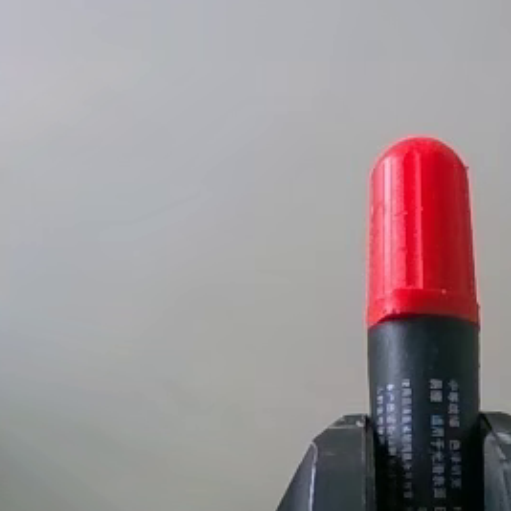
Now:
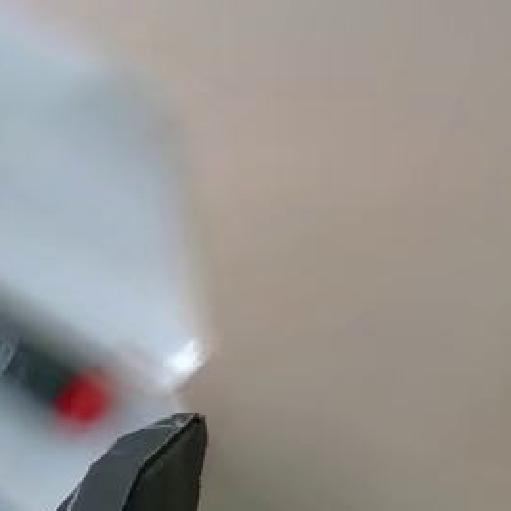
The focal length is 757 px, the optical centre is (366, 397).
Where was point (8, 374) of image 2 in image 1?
out of view
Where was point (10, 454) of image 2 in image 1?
out of view
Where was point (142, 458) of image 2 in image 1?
on the gripper
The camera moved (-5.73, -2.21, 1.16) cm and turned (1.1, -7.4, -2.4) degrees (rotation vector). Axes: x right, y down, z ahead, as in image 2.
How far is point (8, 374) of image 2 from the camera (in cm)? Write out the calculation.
Match in image 1: out of view, so can't triangulate
Depth ≈ 22.5 cm
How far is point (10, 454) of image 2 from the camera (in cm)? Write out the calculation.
Match in image 1: out of view, so can't triangulate
Depth ≈ 21.3 cm
